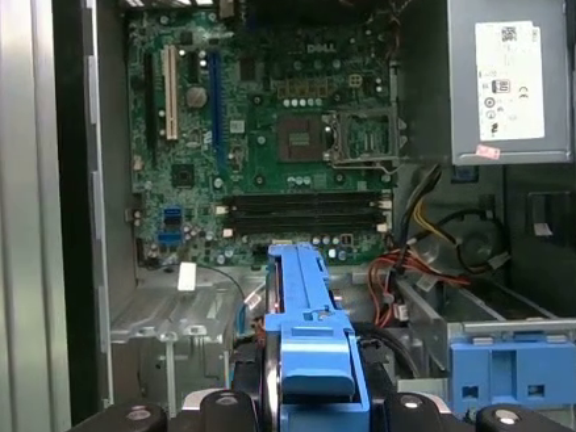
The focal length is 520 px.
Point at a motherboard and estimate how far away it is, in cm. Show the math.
Position in the image: (267, 126)
Edge pixels: (132, 139), (400, 139)
Apparent size = 400 − 132 = 268 px
Real size ≈ 24.6 cm
Distance from the camera = focal length × real size ÷ apparent size = 520 × 24.6 ÷ 268 = 47.7 cm
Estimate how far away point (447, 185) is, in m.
0.494
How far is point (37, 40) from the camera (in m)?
0.508
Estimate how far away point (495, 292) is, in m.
0.433
